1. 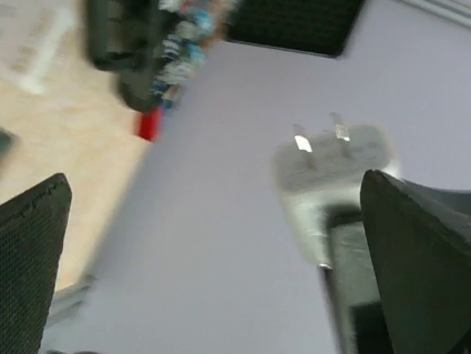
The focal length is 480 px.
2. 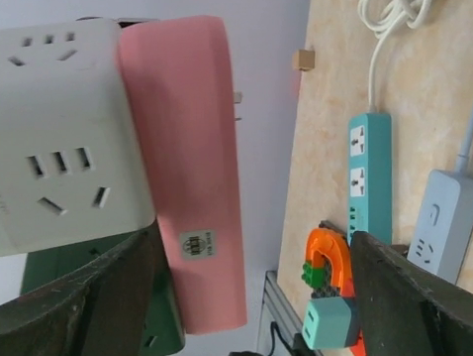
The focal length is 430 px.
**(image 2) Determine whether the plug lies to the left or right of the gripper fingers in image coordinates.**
right

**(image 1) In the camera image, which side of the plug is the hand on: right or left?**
left

